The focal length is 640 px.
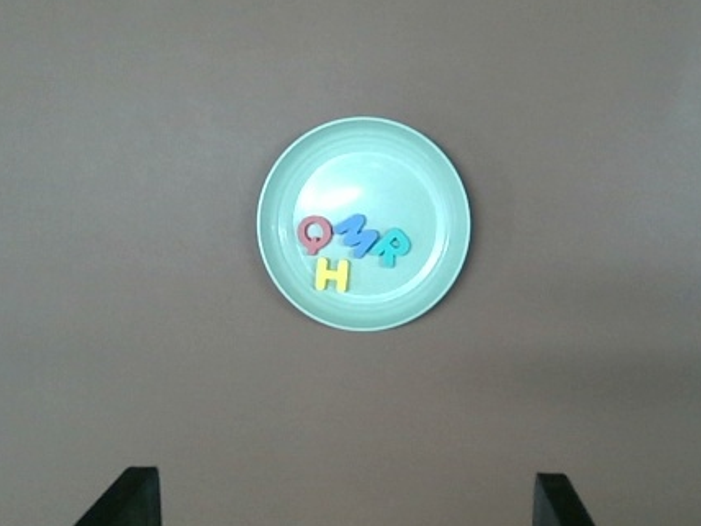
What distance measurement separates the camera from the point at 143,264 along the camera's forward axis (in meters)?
0.645

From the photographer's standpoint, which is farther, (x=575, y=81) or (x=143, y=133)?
(x=143, y=133)

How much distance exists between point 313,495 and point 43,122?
46.0 cm

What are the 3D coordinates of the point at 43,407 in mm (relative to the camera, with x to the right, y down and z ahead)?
(-314, 148, 666)

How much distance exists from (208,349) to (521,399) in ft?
1.029

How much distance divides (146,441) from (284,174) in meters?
0.307

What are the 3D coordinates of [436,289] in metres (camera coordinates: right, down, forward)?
(0.081, 0.025, 0.594)

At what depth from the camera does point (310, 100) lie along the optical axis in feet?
2.019

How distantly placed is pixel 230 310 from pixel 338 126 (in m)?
0.209

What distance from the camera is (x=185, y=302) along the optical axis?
0.643 m

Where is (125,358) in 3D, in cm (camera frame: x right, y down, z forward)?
(-22.6, 9.6, 65.3)

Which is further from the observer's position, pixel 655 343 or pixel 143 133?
pixel 143 133

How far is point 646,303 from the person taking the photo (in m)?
0.593

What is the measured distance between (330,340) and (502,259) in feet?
0.608

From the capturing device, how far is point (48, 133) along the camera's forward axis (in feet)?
2.120

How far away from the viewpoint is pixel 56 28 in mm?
639

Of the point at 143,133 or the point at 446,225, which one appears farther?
the point at 143,133

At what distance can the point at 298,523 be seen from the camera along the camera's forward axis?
25.41 inches

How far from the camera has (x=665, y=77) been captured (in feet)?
1.896

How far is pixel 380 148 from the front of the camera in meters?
0.602

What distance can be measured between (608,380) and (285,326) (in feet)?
1.050
